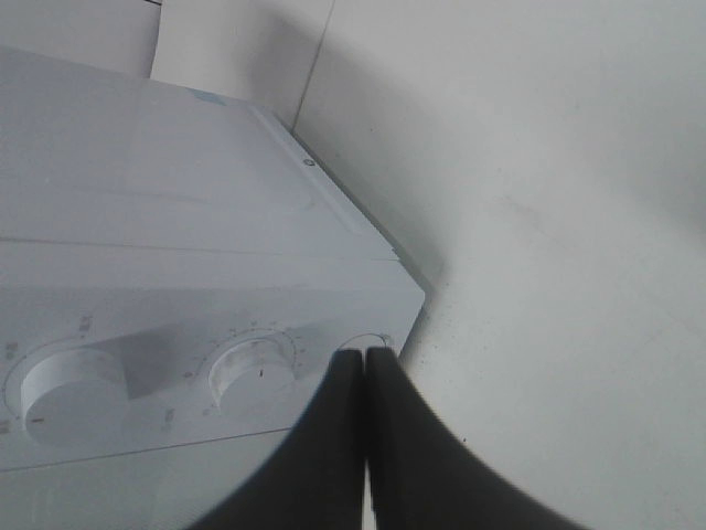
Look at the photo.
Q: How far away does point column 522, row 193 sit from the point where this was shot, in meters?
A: 0.255
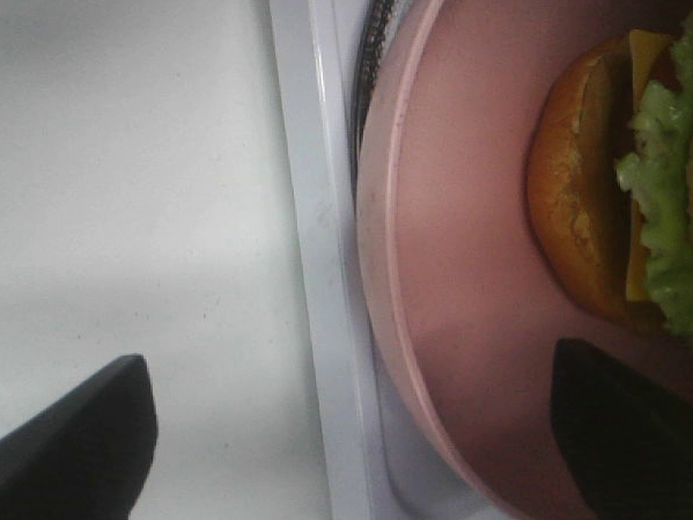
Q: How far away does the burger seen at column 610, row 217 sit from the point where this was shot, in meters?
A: 0.184
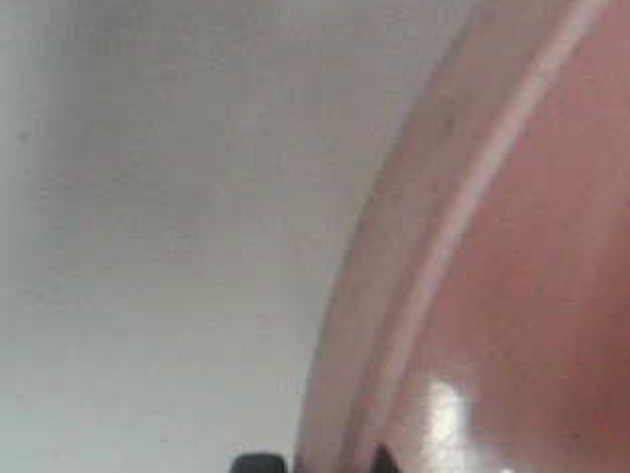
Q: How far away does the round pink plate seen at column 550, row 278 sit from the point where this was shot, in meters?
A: 0.122
